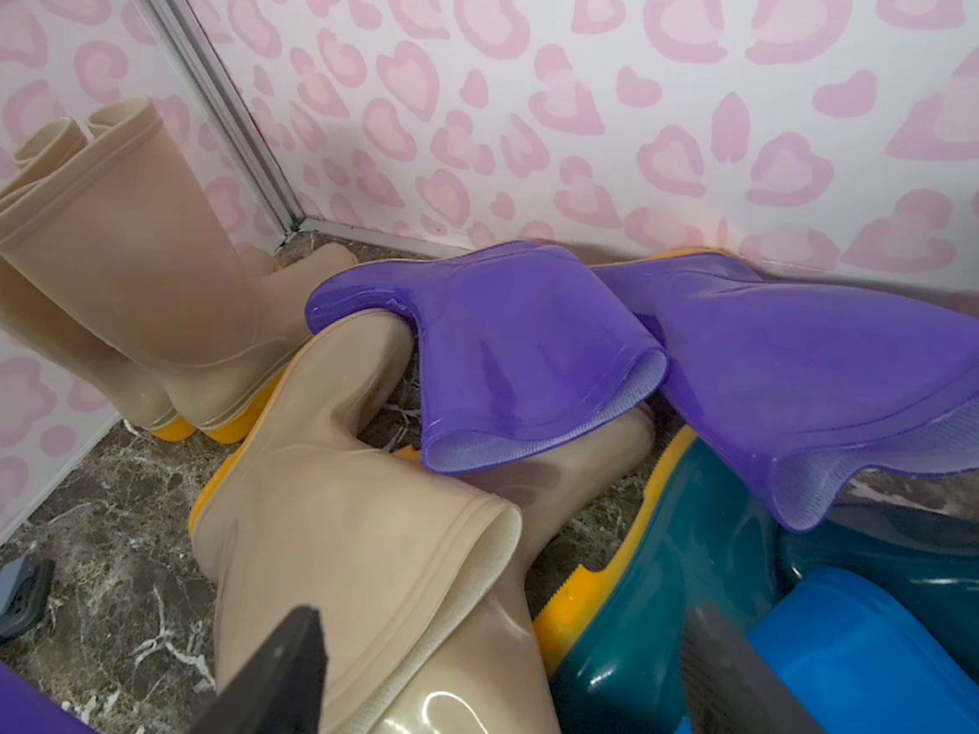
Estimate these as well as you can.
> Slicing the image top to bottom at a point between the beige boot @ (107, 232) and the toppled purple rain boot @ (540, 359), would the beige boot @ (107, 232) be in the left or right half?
left
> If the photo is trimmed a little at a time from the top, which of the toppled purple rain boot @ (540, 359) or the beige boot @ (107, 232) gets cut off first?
the beige boot
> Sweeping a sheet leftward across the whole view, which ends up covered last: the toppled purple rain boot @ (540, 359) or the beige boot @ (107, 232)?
the beige boot
